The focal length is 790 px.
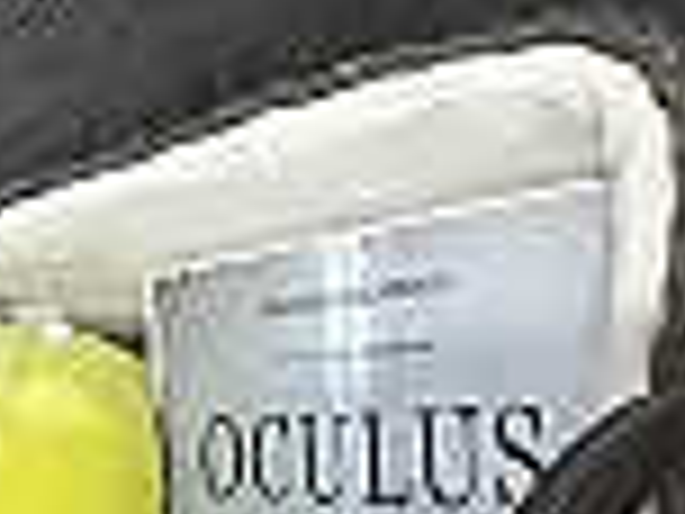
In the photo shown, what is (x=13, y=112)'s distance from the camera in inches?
39.33

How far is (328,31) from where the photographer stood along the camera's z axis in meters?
0.725

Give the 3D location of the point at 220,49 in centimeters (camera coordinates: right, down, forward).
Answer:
(-12.3, -20.7, 80.4)

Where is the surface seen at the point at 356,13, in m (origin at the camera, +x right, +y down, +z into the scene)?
(0.011, -0.212, 0.712)

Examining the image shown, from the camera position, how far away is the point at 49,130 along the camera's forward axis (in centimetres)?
94.3

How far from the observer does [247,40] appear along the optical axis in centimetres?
78.4

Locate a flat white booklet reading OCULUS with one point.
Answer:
(392,464)

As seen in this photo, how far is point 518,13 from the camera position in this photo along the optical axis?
2.027 feet

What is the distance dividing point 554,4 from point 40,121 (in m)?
0.637

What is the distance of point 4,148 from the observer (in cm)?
99.4

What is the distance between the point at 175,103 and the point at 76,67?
20.2 cm

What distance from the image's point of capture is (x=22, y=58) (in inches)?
40.11

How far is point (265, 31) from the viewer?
2.536ft
